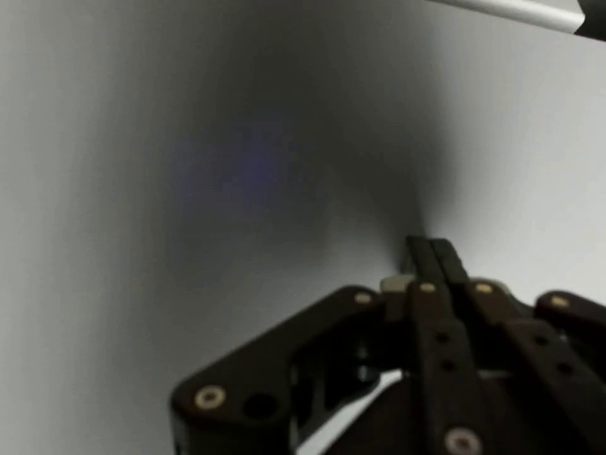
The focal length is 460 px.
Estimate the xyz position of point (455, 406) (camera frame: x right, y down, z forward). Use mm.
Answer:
(25, 29, 73)

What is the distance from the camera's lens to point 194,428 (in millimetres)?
82

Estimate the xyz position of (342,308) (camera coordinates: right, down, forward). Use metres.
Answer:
(0.010, 0.021, 0.117)

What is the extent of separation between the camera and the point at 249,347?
0.10 meters

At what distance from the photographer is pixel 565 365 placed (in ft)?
0.28

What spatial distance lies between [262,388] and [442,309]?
4.8 cm

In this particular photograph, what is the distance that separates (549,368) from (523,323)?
0.02 m

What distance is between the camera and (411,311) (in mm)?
115

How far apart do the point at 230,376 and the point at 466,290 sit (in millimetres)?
70

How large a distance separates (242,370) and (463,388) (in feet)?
0.14

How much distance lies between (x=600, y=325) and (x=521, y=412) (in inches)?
1.53

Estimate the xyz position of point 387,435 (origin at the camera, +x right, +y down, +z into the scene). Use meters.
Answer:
(0.015, 0.036, 0.079)

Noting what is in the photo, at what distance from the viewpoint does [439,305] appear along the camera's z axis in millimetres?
117

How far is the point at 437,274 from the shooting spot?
0.14 metres

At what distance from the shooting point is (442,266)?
5.85 inches

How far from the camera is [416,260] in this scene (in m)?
0.15

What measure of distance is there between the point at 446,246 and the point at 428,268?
2.2 centimetres

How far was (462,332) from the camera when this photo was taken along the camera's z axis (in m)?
0.10
